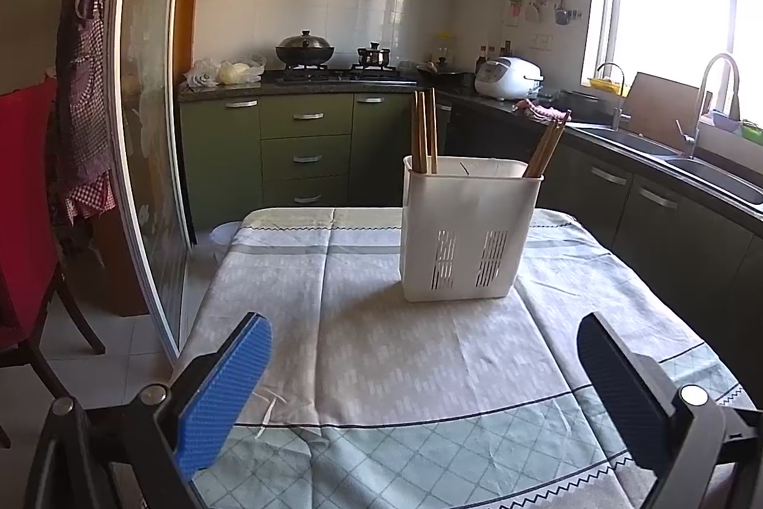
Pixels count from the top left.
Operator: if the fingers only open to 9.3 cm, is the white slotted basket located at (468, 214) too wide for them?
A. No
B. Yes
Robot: B.
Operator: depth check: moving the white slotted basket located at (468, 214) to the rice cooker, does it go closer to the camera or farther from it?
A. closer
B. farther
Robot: B.
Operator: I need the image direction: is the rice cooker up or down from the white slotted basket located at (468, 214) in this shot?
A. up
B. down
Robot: A.
